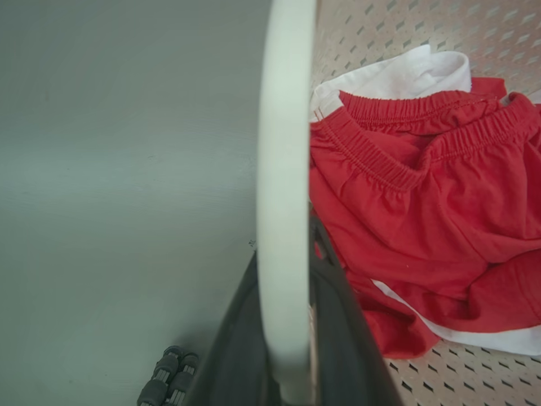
Could you check which is nearer to the camera, the spot at x=92, y=379 or the spot at x=363, y=244?
1) the spot at x=92, y=379
2) the spot at x=363, y=244

2)

am i right that the spot at x=347, y=35 is further from camera than the spot at x=101, y=115
1) No
2) Yes

1)

How far is the spot at x=433, y=15 located from the spot at x=101, y=115?
1) 6.5 inches
2) 13.4 inches

2)

camera to the spot at x=433, y=15 distance pls
1) 3.9 inches
2) 2.7 inches
3) 5.5 inches

3)

For this image, determine the depth of the spot at x=533, y=22.
1) 2.5 inches
2) 5.5 inches

2)

Tell me the distance from the viewpoint to the spot at x=54, y=15.
1) 12.6 inches
2) 50.9 inches
3) 102.1 inches
4) 25.3 inches

1)

Q: distance between the spot at x=363, y=244 and the spot at x=533, y=22?
1) 6.4 inches
2) 11.8 inches
3) 21.7 inches

1)

